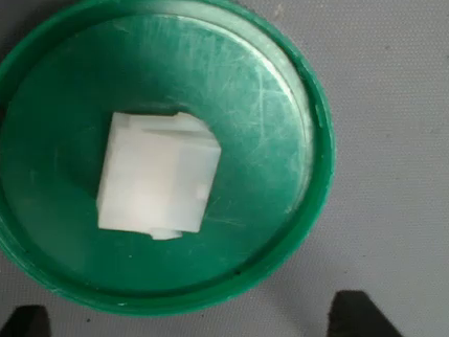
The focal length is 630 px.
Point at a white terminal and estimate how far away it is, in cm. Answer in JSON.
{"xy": [158, 175], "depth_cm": 14.9}
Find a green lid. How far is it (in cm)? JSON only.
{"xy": [32, 266], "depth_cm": 16.4}
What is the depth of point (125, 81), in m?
0.146
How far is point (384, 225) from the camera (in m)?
0.176
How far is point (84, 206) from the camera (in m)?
0.160
